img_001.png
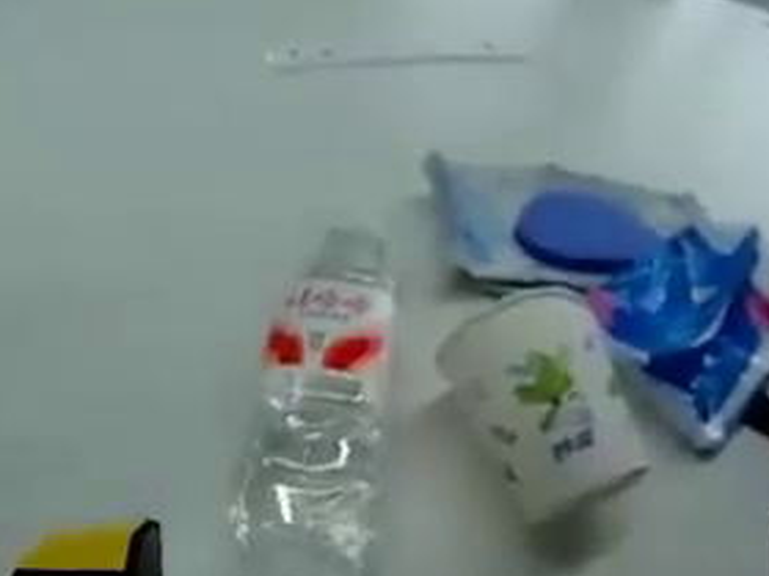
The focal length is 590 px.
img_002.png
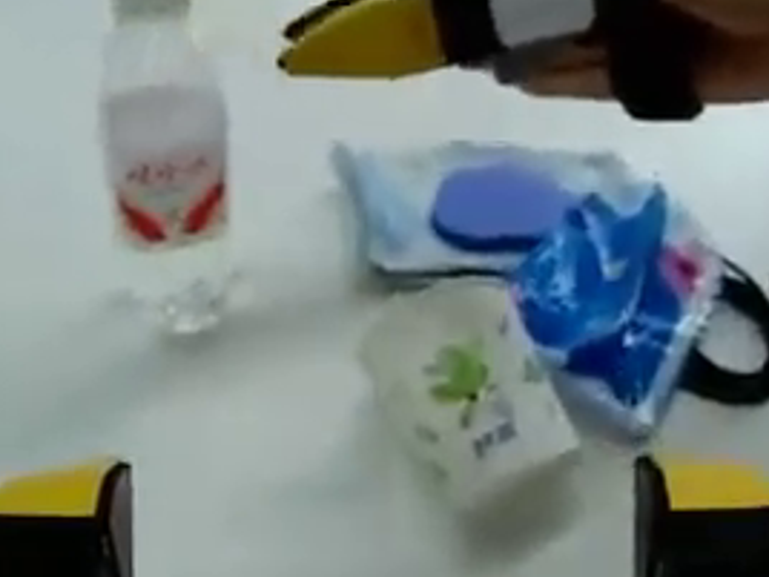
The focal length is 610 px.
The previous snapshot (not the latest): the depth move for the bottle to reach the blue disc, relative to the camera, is farther
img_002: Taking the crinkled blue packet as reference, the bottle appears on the left side in the photo.
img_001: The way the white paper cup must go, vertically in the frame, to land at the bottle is down.
